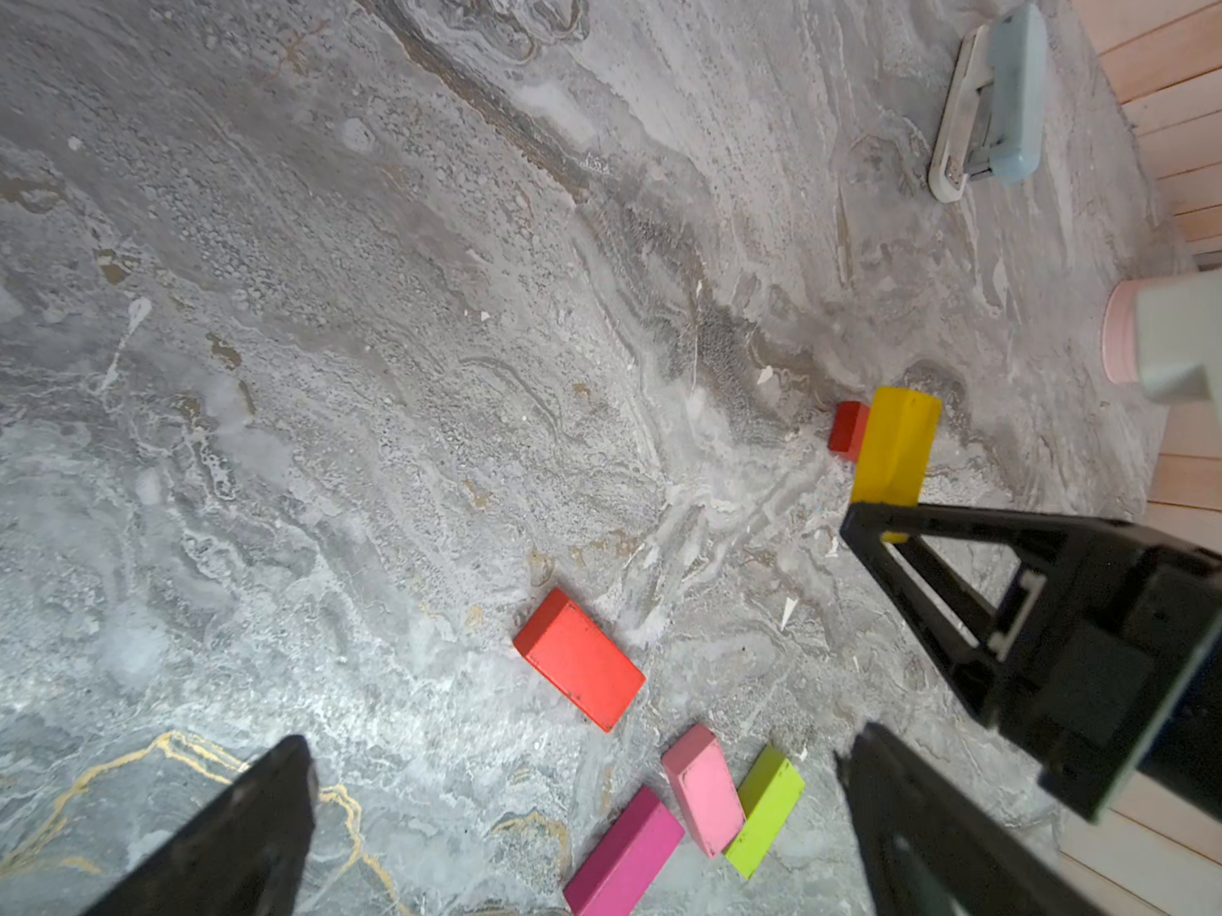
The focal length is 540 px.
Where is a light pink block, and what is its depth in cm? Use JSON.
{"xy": [696, 760], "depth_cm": 27.1}
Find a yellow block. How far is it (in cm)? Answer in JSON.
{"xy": [905, 414], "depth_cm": 20.3}
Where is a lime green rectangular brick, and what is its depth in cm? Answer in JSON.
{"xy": [771, 789], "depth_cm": 30.1}
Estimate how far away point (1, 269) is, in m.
0.147
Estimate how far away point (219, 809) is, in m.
0.072
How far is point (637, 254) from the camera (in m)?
0.244
